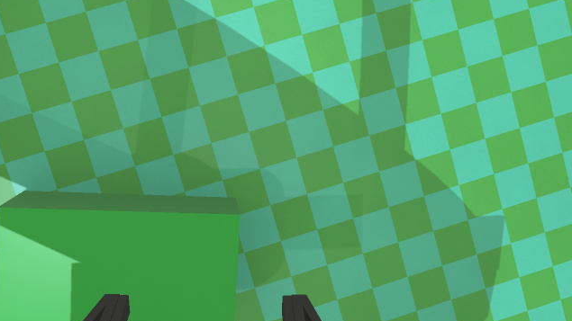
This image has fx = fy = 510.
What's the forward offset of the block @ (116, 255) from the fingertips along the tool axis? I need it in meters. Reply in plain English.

Depth-wise, along the approach, the block @ (116, 255) lies in front of the fingers by 0.024 m.

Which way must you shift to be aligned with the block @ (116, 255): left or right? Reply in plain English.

Relative to the end effector, the block @ (116, 255) falls on the left.

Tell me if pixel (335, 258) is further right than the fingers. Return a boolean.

True

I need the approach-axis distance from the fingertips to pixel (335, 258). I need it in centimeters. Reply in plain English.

The forward distance from the fingertips along the approach axis to pixel (335, 258) is 4.9 cm.

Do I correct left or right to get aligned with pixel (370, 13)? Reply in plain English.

The side of the gripper that pixel (370, 13) is on is the right.

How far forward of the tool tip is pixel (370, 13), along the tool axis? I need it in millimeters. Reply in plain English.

Ignoring sideways offset, pixel (370, 13) is ahead of the fingertips along the gripper's pointing direction by 73 mm.

